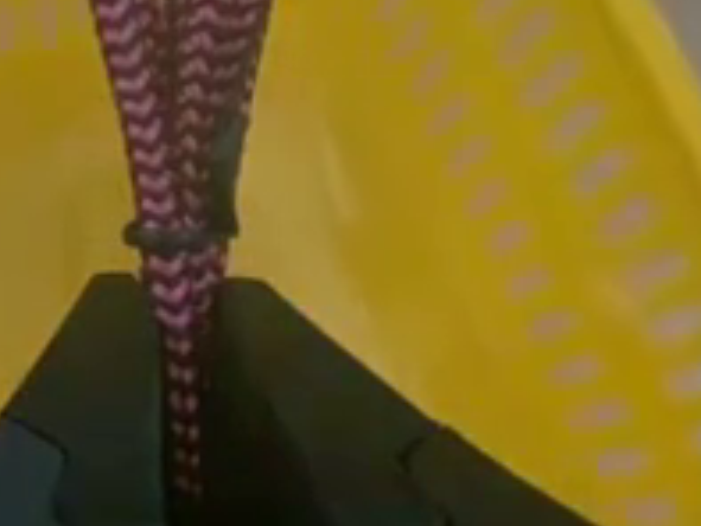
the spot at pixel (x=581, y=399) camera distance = 7.0 inches
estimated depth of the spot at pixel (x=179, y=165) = 3.8 inches
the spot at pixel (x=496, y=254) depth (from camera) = 7.3 inches
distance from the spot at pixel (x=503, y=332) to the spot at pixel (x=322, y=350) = 3.8 inches
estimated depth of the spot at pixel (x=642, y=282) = 6.4 inches
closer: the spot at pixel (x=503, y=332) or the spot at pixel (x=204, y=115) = The spot at pixel (x=204, y=115)
